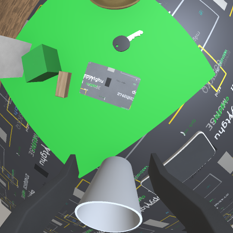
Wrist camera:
Distance to the phone at <186, 159> exceeds distance to the key at <124, 41> by how much? 3.8 centimeters
Is the gap between the camera and the card at <109, 85> smaller than 8 centimeters? no
Give me the range from the camera to the box at <1, 57>. 12.9 centimeters
How much distance separates the camera from the cube at <41, 63>? 14.9 centimeters
